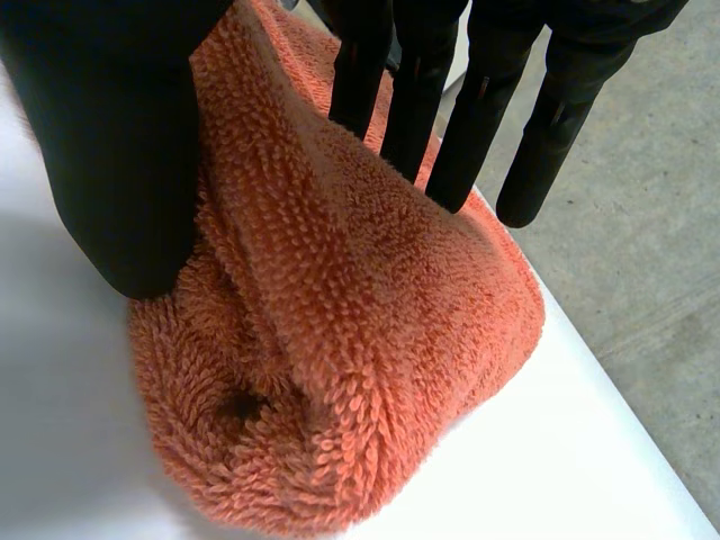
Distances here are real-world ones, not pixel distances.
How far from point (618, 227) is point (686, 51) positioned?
0.267 metres

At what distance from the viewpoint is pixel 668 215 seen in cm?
57.5

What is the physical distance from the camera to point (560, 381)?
34.4cm

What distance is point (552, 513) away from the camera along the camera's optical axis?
0.195 meters

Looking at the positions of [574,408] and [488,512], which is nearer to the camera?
[488,512]

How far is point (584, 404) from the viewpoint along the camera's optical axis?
358mm

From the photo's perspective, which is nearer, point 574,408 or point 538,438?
point 538,438

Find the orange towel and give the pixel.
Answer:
(371,338)

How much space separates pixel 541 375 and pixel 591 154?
0.480 meters

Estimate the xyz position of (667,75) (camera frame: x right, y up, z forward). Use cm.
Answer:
(44.1, 27.0, 62.2)

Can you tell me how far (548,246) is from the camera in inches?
26.31

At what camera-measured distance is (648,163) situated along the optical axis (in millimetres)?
607

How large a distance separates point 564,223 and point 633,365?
22.1 cm

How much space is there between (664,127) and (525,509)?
62.7 centimetres

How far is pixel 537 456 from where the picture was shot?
0.222 meters

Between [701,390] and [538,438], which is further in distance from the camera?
[701,390]

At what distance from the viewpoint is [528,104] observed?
0.758 m

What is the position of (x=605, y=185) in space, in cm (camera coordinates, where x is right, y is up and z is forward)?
(36.2, 11.8, 63.8)
